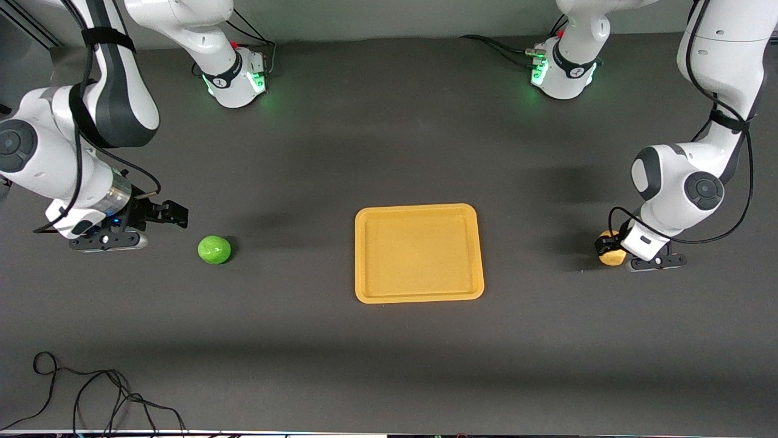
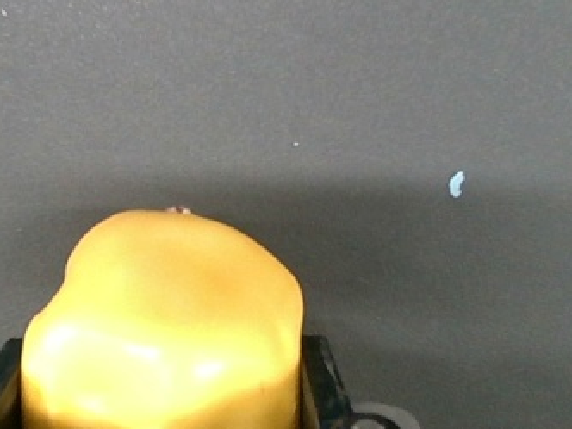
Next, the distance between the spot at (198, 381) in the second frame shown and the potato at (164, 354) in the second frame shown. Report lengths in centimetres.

0.8

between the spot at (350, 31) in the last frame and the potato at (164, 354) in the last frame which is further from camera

spot at (350, 31) in the last frame

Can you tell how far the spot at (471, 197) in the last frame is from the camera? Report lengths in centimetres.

18.5

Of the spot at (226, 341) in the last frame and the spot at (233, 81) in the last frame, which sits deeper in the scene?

spot at (233, 81) in the last frame

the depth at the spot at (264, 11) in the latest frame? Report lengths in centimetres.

16.8

